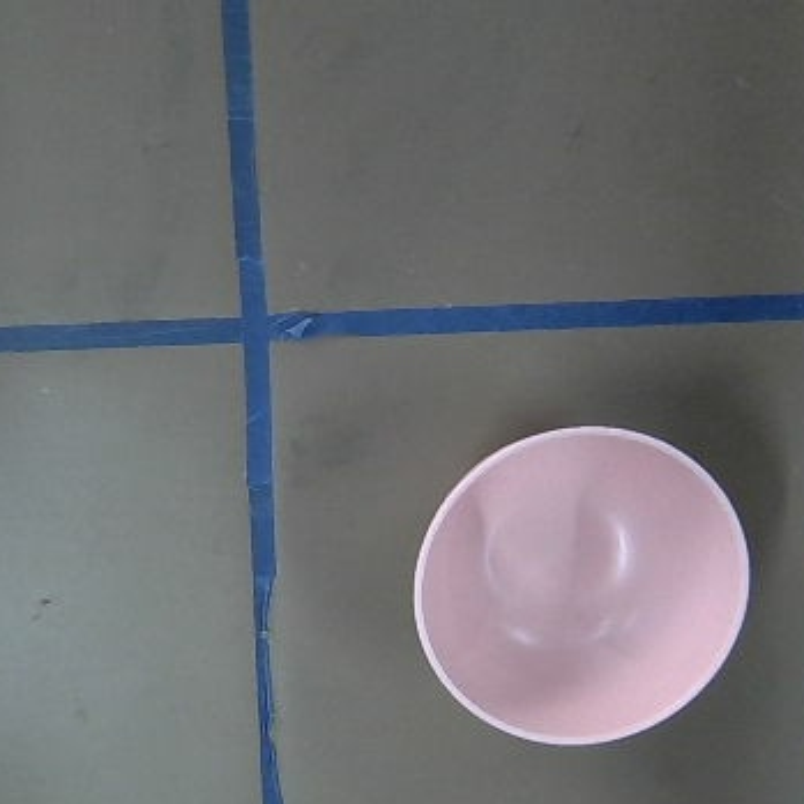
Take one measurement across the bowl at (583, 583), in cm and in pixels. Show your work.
Actual size ≈ 12.1 cm
Opposite edges: (413, 586), (749, 586)
Size in the image = 749 − 413 = 336 px
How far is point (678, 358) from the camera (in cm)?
42.0
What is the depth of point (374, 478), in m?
0.436
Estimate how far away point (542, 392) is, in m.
0.425
